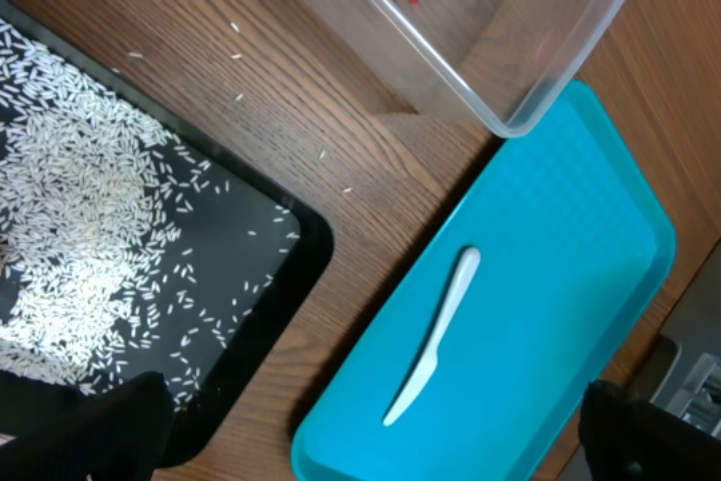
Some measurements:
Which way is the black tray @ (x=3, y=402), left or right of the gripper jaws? left
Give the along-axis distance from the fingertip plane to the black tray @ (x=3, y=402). 10.0 cm
